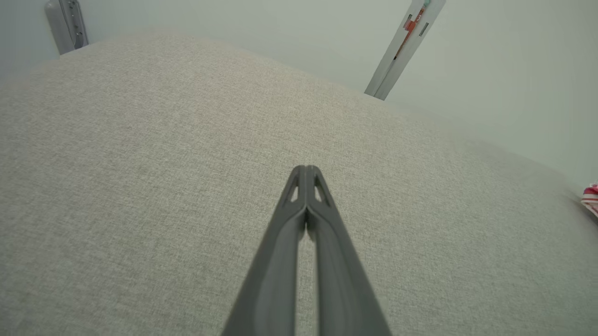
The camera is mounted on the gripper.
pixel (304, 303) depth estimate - 15.1 centimeters.
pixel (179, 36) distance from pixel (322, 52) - 42.7 centimeters.
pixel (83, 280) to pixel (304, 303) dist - 13.5 centimeters.
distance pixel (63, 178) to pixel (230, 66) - 25.2 centimeters.
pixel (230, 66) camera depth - 34.1 centimeters.
